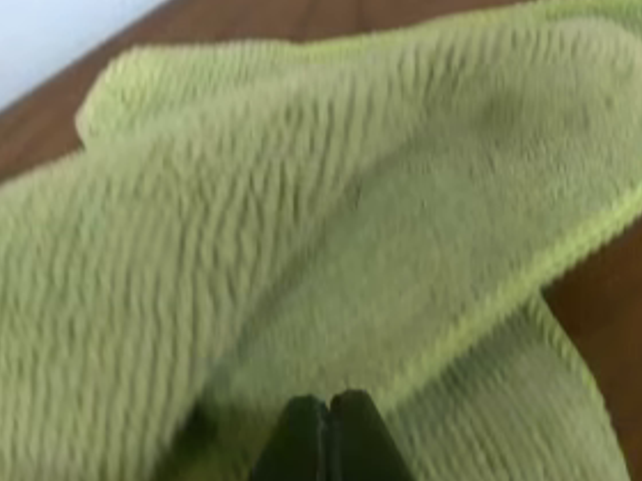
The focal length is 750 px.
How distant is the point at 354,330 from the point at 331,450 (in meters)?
0.045

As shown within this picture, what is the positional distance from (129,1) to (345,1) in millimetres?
64

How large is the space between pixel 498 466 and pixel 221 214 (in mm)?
58

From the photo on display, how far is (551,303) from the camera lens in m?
0.142

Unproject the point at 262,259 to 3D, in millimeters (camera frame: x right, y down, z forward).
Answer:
(-10, 3, 124)

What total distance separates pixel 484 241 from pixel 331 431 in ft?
0.179

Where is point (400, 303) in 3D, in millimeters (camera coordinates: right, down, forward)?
(13, 10, 124)

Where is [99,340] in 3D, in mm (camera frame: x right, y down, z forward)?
(-36, 16, 123)

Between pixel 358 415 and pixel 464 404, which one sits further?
pixel 464 404

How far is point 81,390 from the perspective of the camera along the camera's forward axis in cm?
12.2

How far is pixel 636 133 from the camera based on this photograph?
0.429ft

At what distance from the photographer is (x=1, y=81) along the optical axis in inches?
8.24

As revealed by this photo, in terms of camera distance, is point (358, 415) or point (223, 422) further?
point (223, 422)

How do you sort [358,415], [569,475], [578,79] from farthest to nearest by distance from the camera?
[578,79]
[569,475]
[358,415]

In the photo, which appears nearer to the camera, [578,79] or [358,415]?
[358,415]

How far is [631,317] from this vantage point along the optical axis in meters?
0.137

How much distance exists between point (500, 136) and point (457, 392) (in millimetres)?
46

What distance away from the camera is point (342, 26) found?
0.198 m

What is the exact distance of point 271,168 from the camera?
0.127 metres

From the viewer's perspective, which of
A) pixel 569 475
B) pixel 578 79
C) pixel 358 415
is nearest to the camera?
pixel 358 415

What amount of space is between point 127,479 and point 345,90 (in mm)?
74

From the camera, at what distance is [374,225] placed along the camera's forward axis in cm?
12.9

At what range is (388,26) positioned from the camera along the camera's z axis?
0.194 metres
